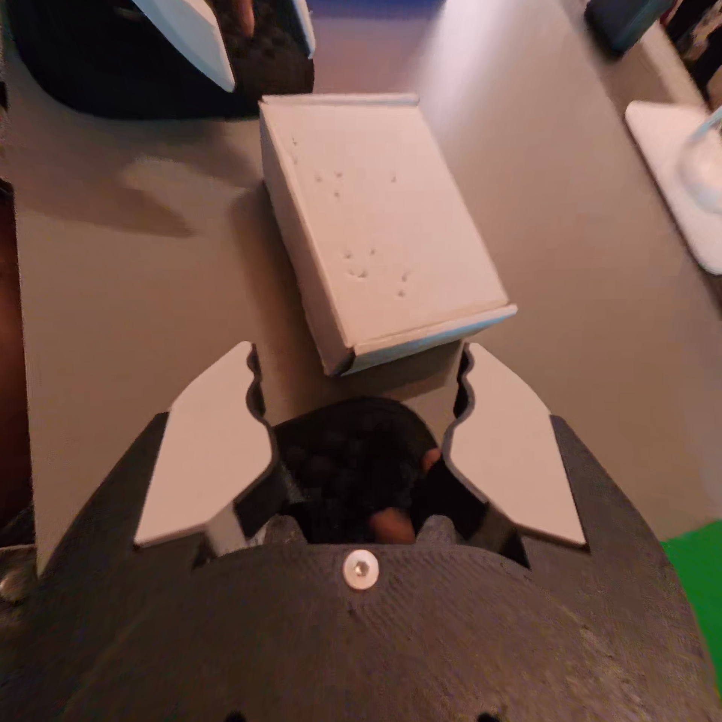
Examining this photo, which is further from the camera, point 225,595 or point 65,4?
point 65,4

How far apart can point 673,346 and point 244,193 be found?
394 mm

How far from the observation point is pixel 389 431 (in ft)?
0.58

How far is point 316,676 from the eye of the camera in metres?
0.04

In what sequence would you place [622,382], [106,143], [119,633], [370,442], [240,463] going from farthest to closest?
[622,382] > [106,143] > [370,442] > [240,463] > [119,633]

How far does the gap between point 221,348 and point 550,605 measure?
18.1 centimetres

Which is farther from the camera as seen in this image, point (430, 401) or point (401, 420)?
point (430, 401)

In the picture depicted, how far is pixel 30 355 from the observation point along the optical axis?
6.11 inches

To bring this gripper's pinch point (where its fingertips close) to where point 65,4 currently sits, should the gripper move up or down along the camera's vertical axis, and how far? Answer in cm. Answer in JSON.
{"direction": "up", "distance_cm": 21.3}

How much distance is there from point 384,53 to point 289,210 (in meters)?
0.24

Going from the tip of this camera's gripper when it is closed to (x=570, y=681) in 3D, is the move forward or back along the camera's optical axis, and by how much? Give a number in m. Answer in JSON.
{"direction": "back", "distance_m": 0.105}

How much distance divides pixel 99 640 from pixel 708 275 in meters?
0.52

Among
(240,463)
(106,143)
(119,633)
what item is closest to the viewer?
(119,633)

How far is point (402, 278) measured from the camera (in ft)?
0.53

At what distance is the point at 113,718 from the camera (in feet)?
0.12

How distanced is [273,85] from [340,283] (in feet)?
0.59

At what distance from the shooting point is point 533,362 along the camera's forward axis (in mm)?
238

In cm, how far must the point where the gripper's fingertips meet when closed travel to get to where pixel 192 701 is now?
12.0

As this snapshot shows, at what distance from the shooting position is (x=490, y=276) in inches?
7.03

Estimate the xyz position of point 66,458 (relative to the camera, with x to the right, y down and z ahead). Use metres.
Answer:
(-0.145, 0.048, 0.149)

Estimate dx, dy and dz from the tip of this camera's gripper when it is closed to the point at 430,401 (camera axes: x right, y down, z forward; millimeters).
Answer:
(48, 36, 63)

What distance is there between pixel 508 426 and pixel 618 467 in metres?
0.23

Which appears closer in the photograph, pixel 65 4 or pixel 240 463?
pixel 240 463

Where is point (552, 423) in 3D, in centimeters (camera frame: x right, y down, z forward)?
(5.4, 1.7, 8.4)

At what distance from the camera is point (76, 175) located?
0.18m

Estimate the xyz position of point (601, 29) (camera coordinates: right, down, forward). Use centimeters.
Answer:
(30.8, -42.5, 38.8)

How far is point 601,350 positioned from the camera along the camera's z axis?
26.0 centimetres
